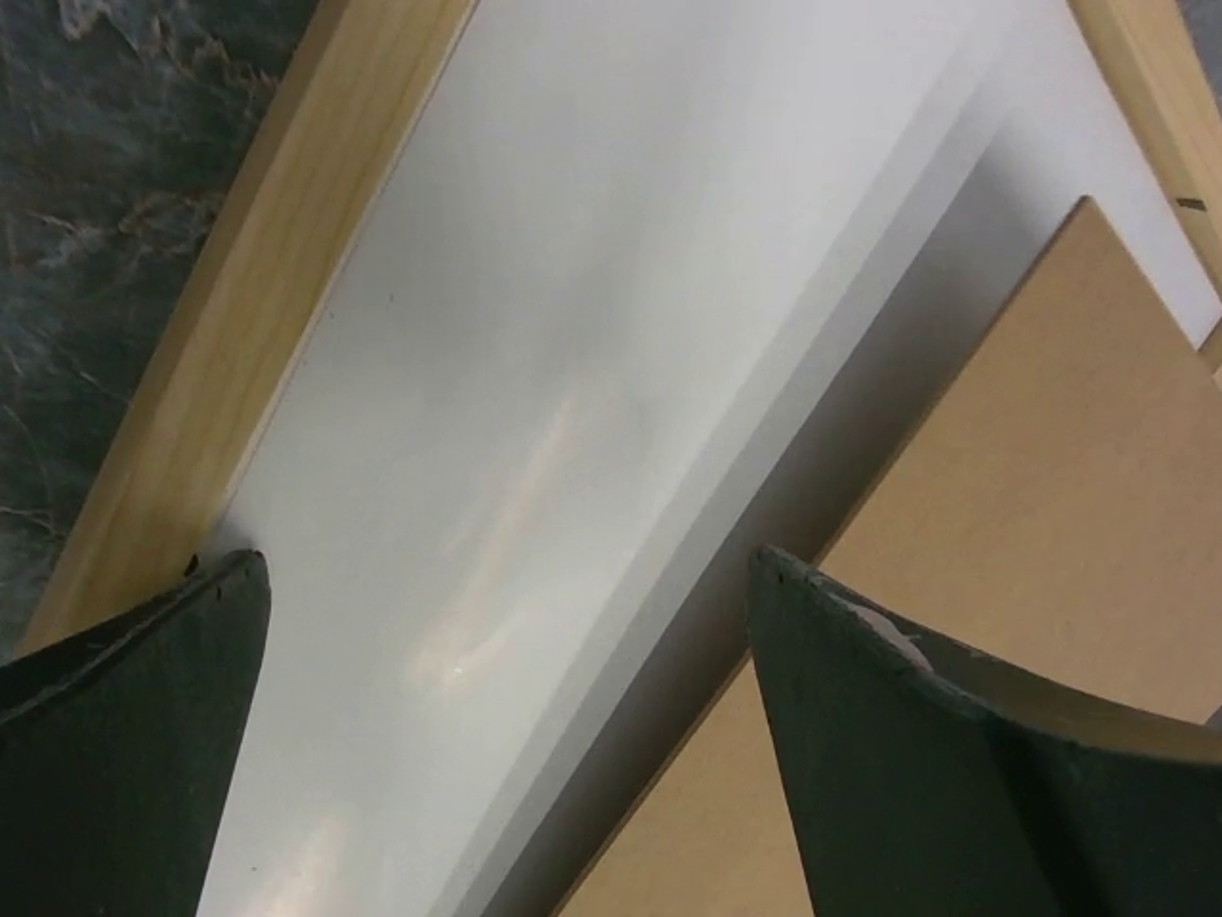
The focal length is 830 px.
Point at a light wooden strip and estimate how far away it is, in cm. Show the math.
Pixel: (373, 48)
Endpoints: (184, 293), (298, 350)
Apparent span = √((298 - 184)² + (350 - 293)²) = 127 px
True span ≈ 1.9 cm
Depth = focal length × true span / apparent span = 830 × 1.9 / 127 = 12.4 cm
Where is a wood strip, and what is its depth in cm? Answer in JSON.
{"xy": [1138, 39], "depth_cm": 19.5}
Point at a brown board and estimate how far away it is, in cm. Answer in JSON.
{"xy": [1075, 526], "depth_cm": 23.8}
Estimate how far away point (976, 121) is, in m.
0.196
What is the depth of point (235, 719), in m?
0.129
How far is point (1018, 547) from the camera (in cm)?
22.9
